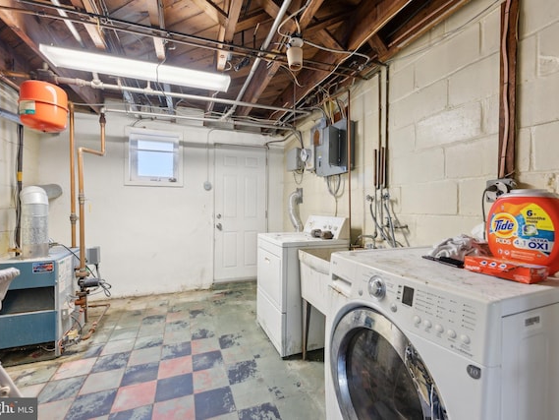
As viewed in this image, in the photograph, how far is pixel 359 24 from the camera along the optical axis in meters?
1.64

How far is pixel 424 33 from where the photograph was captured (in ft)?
5.12

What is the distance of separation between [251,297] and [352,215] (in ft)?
5.77

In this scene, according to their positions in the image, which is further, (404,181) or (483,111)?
(404,181)

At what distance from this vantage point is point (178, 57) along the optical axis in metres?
2.32

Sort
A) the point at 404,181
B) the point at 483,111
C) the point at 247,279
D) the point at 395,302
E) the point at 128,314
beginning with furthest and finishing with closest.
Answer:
the point at 247,279 → the point at 128,314 → the point at 404,181 → the point at 483,111 → the point at 395,302

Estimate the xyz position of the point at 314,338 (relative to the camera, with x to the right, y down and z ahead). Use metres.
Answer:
(0.28, 1.03, 2.02)

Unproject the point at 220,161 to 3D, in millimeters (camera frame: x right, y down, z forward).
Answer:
(-844, -690, 3627)

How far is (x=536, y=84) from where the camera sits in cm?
106

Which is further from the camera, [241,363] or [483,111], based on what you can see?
[241,363]

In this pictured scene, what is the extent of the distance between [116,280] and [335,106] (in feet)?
10.9

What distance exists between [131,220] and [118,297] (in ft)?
3.17

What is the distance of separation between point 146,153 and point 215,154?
2.86 feet

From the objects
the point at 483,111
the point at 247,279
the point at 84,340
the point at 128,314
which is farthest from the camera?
the point at 247,279

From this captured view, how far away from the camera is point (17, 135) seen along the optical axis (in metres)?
2.51

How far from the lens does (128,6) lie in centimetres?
174

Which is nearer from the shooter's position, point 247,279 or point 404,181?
point 404,181

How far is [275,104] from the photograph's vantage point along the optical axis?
129 inches

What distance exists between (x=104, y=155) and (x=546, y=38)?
152 inches

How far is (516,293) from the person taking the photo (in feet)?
1.94

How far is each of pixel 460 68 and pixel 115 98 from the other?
3.57 m

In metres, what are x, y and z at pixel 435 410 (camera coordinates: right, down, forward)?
(0.40, 0.51, 0.63)

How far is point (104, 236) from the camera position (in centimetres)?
315
